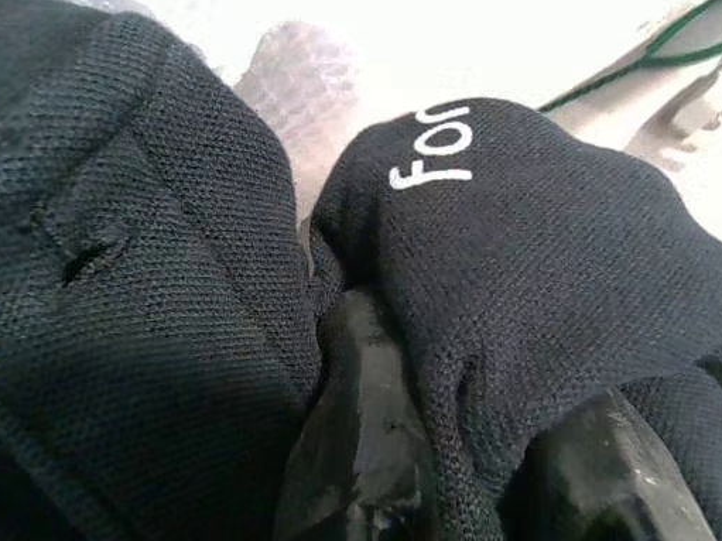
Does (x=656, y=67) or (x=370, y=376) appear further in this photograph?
(x=656, y=67)

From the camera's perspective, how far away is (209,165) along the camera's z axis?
0.259 ft

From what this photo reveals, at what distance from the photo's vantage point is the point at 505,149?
0.091m

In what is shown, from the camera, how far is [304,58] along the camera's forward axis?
0.154 meters

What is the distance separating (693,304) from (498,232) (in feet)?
0.090

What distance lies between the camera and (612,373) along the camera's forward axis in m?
0.063

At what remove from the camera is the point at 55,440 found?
0.223ft

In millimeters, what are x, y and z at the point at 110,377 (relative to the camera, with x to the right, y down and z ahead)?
(-30, 13, 70)

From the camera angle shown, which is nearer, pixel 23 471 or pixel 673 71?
pixel 23 471

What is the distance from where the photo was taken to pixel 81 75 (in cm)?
6.8

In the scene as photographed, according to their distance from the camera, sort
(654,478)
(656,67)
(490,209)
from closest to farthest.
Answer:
(654,478)
(490,209)
(656,67)

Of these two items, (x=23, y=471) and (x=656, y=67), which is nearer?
(x=23, y=471)

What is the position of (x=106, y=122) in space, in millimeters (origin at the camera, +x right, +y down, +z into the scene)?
(-31, -18, 70)

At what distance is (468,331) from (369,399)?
0.013 meters

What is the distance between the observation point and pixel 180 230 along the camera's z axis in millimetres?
76

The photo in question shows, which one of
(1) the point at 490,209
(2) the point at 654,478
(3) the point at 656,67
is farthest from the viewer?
(3) the point at 656,67

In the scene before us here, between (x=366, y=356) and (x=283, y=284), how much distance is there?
21 mm

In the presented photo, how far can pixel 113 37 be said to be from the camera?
0.072m

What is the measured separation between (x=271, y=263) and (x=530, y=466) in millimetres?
45

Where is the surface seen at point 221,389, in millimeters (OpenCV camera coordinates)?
(-18, 15, 75)

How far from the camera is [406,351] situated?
70mm
